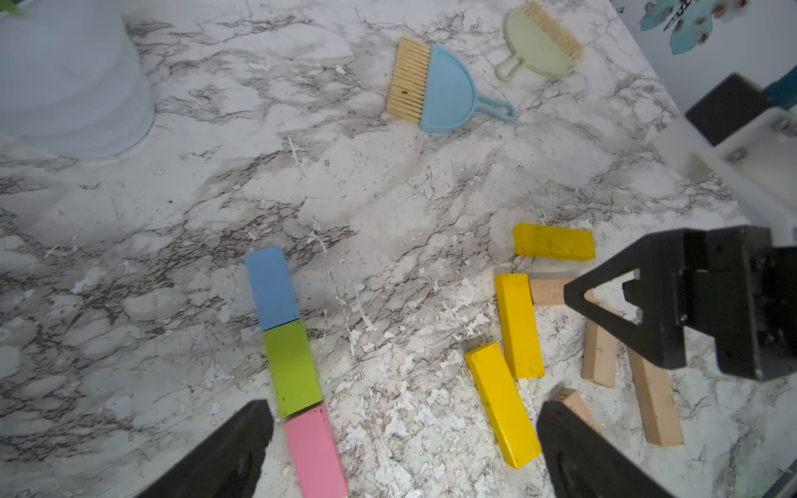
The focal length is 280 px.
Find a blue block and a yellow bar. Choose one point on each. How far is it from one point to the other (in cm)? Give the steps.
Blue block: pixel (270, 279), depth ≈ 22.5 cm
Yellow bar: pixel (510, 422), depth ≈ 23.6 cm
Difference in the image plane ≈ 22.9 cm
Depth difference = 23.6 - 22.5 = 1.1 cm
Distance = √(difference in the image plane² + depth difference²) = √(22.9² + 1.1²) = 22.9 cm
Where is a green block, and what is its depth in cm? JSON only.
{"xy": [292, 367], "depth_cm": 21.2}
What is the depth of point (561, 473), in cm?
8.2
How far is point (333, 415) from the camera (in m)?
0.224
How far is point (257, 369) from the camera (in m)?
0.220
